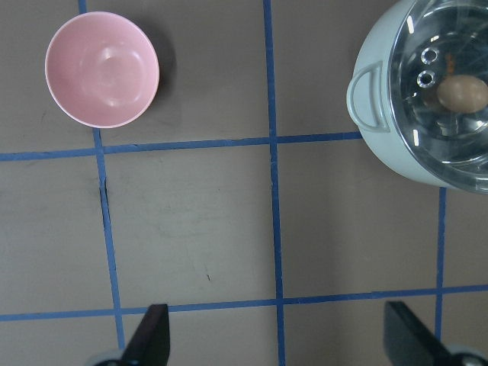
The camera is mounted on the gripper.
the lid @ [438, 89] lateral displacement from the jaws (inches; positive means right):
+8.8
forward gap from the fingertips along the gripper's pointing direction to the egg @ [461, 93] (inches):
10.6
Image vertical correction to aim the fingers at the lid @ [438, 89]:
up
the lid @ [438, 89] depth value (inches):
17.0
wrist-cam vertical offset from the gripper's centerline to the egg @ [461, 93] (inches; positive means up):
+5.4
